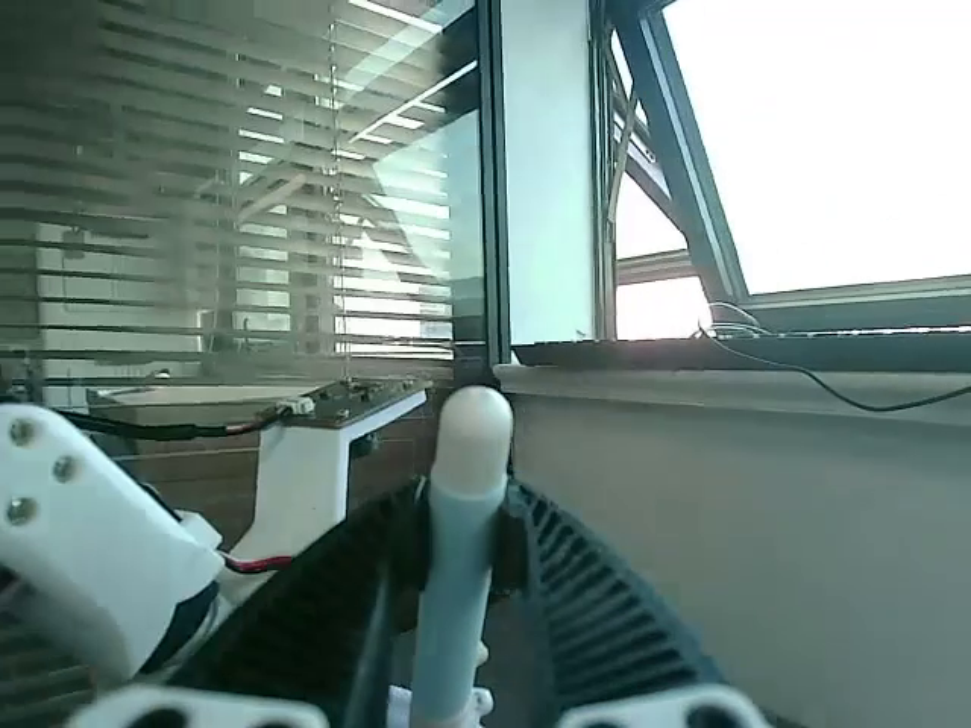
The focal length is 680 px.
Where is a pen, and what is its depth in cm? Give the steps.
Pixel: (455, 531)
Edge pixels: (430, 555), (494, 561)
Apparent size = √((494 − 430)² + (561 − 555)²) = 64 px
Physical size ≈ 1.2 cm
Depth = focal length × physical size ÷ apparent size = 680 × 1.2 ÷ 64 = 12.8 cm
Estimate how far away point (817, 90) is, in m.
0.830
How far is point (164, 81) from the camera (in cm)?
66.2
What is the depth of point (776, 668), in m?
0.545
